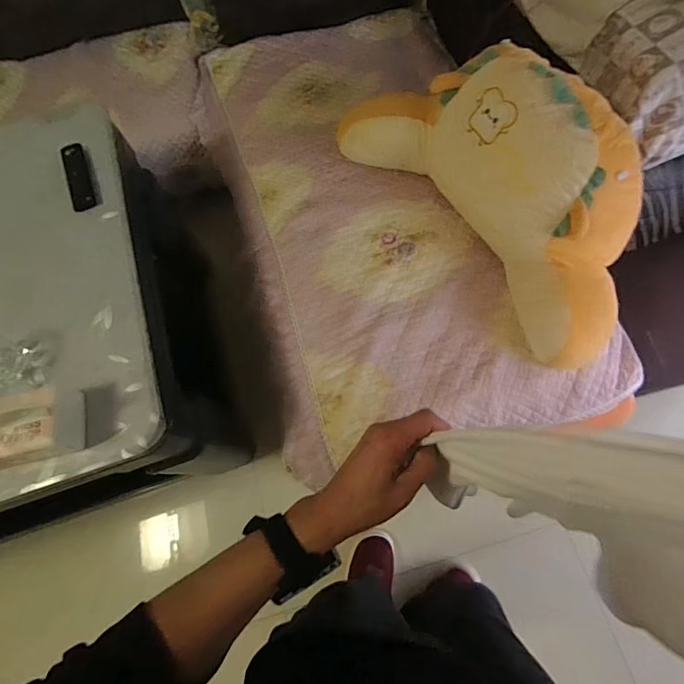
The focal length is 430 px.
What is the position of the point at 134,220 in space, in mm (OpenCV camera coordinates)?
(-416, -245, 841)

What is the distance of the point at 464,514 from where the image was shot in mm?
1239

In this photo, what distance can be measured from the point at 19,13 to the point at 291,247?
3.872 ft

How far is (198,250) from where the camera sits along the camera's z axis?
140.3cm

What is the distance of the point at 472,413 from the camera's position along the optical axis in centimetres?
90.2

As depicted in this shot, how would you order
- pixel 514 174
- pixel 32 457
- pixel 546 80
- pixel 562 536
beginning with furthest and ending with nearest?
pixel 562 536 > pixel 514 174 > pixel 546 80 > pixel 32 457

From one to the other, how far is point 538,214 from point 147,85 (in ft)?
4.011

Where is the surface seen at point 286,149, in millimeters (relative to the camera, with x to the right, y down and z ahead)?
(-149, -518, 1119)

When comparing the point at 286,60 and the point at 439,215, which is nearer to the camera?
the point at 439,215

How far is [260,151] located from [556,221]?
2.510 ft

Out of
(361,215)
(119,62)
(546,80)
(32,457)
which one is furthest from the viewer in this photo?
(119,62)

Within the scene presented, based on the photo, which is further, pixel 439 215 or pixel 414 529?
pixel 414 529

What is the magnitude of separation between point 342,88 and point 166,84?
561mm

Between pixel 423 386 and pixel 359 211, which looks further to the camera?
pixel 359 211

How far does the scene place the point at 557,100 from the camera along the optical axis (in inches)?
29.95

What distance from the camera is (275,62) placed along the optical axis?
1.254 m

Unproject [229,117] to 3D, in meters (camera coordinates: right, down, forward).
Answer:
(-0.331, -0.664, 1.220)

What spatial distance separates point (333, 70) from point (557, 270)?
0.909 meters

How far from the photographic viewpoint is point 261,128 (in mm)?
1164

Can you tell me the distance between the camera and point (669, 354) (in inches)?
42.43

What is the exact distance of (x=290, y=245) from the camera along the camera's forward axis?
3.394ft

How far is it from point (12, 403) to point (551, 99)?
3.379 ft

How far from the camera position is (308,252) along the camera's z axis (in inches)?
40.04
